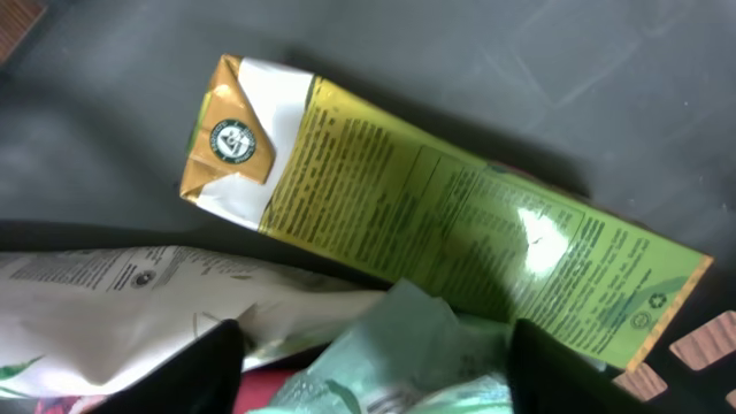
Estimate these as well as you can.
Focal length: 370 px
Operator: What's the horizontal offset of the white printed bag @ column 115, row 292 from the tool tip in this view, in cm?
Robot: left by 8.4 cm
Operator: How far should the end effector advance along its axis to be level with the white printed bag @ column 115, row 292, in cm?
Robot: about 2.8 cm
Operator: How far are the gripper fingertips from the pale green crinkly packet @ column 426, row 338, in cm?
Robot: about 1.7 cm
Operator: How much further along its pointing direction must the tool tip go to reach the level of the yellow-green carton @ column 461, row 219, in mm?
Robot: about 20 mm
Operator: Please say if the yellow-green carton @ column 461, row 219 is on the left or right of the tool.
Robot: right
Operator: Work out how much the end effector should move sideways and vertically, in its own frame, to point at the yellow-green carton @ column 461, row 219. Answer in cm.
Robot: right by 2.6 cm; up by 2.4 cm
